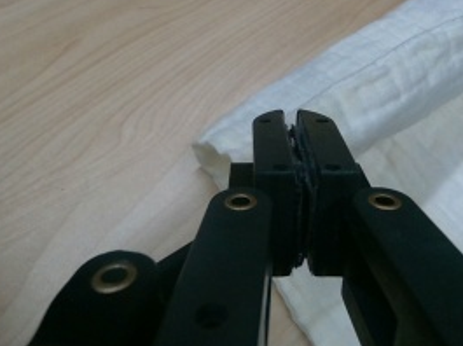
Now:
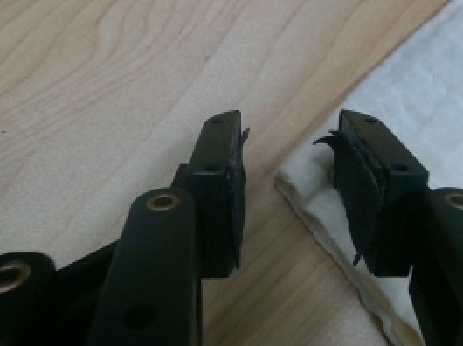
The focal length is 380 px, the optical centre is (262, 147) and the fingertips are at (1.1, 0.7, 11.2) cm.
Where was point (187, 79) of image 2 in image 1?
[174, 158]
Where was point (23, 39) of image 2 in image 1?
[77, 134]
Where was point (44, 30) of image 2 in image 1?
[89, 129]
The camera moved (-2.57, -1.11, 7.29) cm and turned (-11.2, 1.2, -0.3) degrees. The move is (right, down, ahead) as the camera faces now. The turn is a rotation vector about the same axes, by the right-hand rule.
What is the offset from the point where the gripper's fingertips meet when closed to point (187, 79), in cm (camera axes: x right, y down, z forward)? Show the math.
Match in image 1: (174, 158)
Lens distortion: small
With the camera's turn undone = (174, 158) rotated by (11.2, -1.2, 0.3) degrees = (164, 82)
Shift in x = 164 - 187 = -23 px
Pixels from centre = 164 - 262 = -98 px
Depth = (focal length × move right - pixels from centre × move ahead) / shift = (380 × (-2.57) - (-98) × 7.29) / (-23) = (-976.6 - (-714.42)) / (-23) = -262.18 / (-23) = 11.4 cm
Right of the camera = (x - centre x) × depth / focal length = (187 - 262) × 11.4 / 380 = -2.2 cm
Down from the camera = (y - centre y) × depth / focal length = (79 - 147) × 11.4 / 380 = -2.0 cm
From the fingertips = (right, down, depth) - fingertips = (-2.2, -2.0, 11.4) - (1.1, 0.7, 11.2) = (-3.3, -2.7, 0.2) cm
Between the fingers? no
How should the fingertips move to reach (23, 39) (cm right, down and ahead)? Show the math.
Match in image 1: (77, 134)
Lens distortion: small
With the camera's turn undone = (77, 134) rotated by (11.2, -1.2, 0.3) degrees = (62, 57)
Shift in x = 62 - 23 = 39 px
Pixels from centre = 62 - 262 = -200 px
Depth = (focal length × move right - pixels from centre × move ahead) / shift = (380 × (-2.57) - (-200) × 7.29) / 39 = (-976.6 - (-1458)) / 39 = 481.4 / 39 = 12.3 cm
Right of the camera = (x - centre x) × depth / focal length = (23 - 262) × 12.3 / 380 = -7.7 cm
Down from the camera = (y - centre y) × depth / focal length = (39 - 147) × 12.3 / 380 = -3.5 cm
From the fingertips = (right, down, depth) - fingertips = (-7.7, -3.5, 12.3) - (1.1, 0.7, 11.2) = (-8.8, -4.2, 1.1) cm
Between the fingers? no
